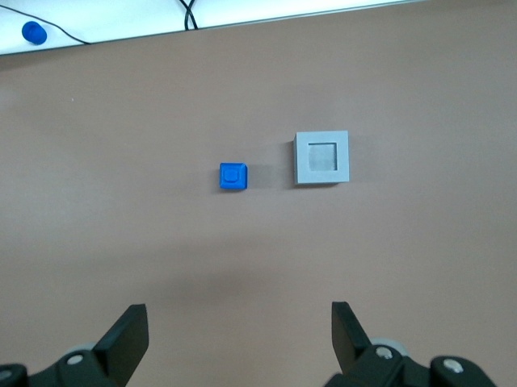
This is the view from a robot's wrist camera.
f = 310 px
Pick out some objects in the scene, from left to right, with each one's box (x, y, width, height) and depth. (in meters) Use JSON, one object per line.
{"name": "blue round object", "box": [22, 21, 25, 24], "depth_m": 0.630}
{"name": "blue cube", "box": [220, 163, 27, 26], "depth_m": 0.556}
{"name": "light blue square box", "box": [293, 131, 57, 54], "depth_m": 0.556}

